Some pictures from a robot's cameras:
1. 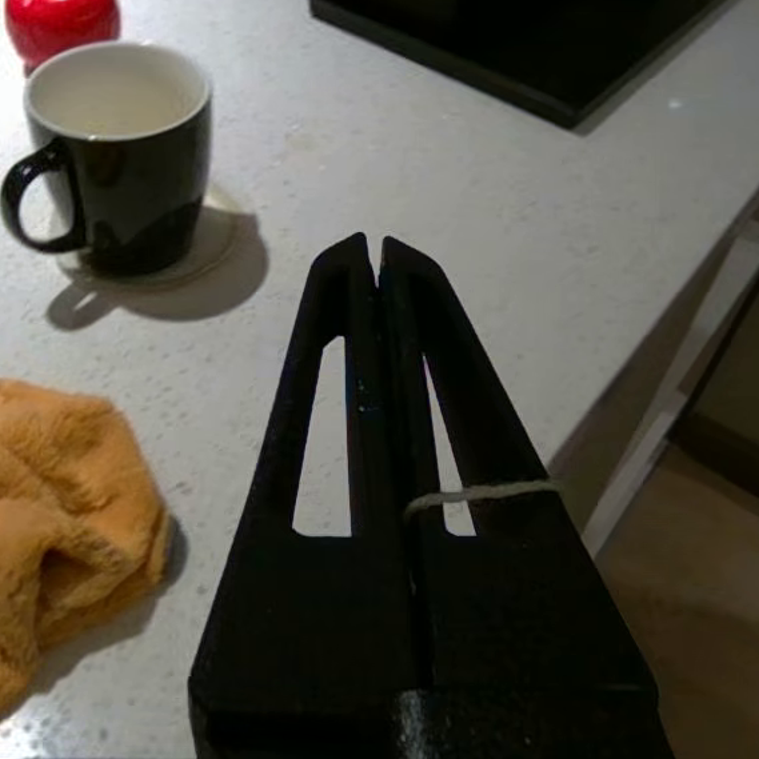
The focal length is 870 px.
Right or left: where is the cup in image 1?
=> Left
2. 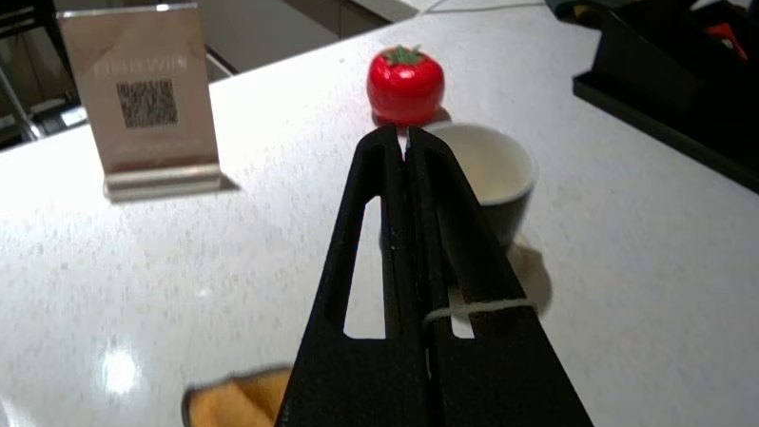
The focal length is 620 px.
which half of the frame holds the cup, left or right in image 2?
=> Right
